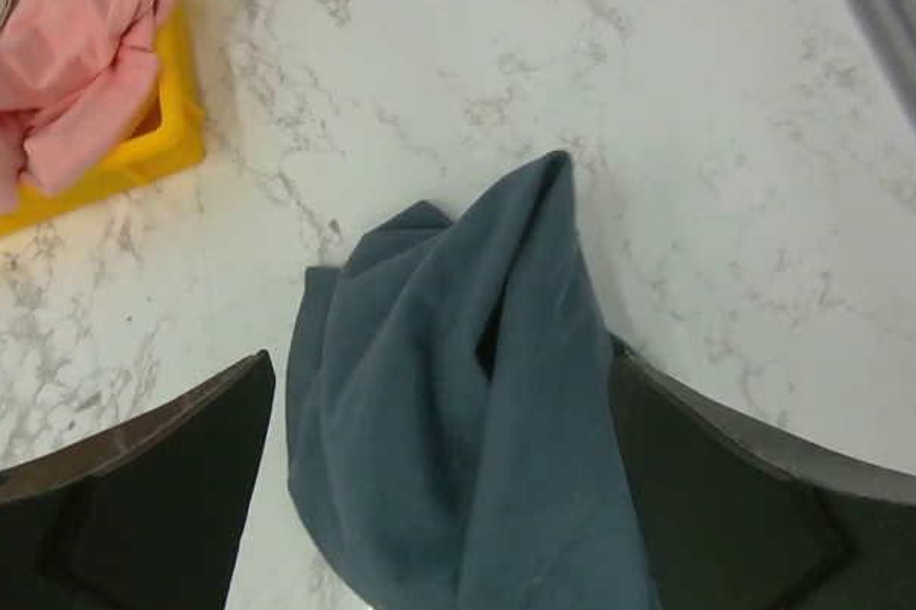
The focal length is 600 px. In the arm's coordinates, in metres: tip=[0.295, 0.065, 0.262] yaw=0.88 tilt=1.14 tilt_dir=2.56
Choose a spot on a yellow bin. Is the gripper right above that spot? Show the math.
Yellow bin: pixel (166, 146)
Where the gripper would land: (521, 413)
Offset right in the image ≈ -0.259 m
Offset up in the image ≈ 0.201 m
Image right, in the arm's axes = (cos(yaw), sin(yaw)) = (cos(0.88), sin(0.88)) = (0.637, 0.771)
Image up, in the arm's axes = (-sin(yaw), cos(yaw)) = (-0.771, 0.637)
Move = offset right · image right + offset up · image up = -0.259 · (0.637, 0.771) + 0.201 · (-0.771, 0.637) = (-0.320, -0.072) m
Target = tip + move = (0.295, 0.065) + (-0.320, -0.072) = (-0.025, -0.007) m
Length of the move = √((-0.320)² + (-0.072)²) = 0.328 m
Lined up (within 0.02 m)? 0.328 ≥ 0.02, so no
